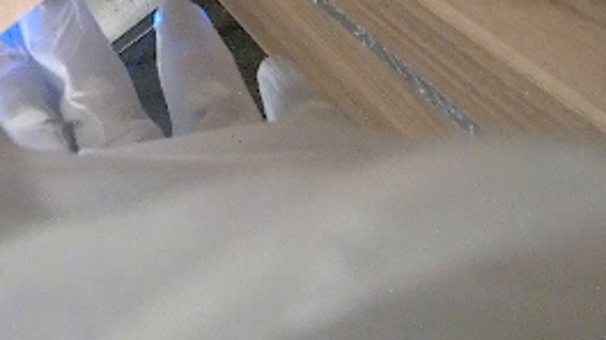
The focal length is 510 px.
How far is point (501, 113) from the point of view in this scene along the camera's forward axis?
0.277 m

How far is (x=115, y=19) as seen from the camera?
79.1cm

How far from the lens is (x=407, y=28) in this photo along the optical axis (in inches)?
11.61

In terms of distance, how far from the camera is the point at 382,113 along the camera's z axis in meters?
0.430

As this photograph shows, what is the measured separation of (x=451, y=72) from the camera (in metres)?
0.290

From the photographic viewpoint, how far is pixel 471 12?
238 millimetres

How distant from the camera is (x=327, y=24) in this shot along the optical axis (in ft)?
1.300

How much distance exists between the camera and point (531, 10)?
208 millimetres

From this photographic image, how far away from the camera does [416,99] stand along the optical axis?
352 mm
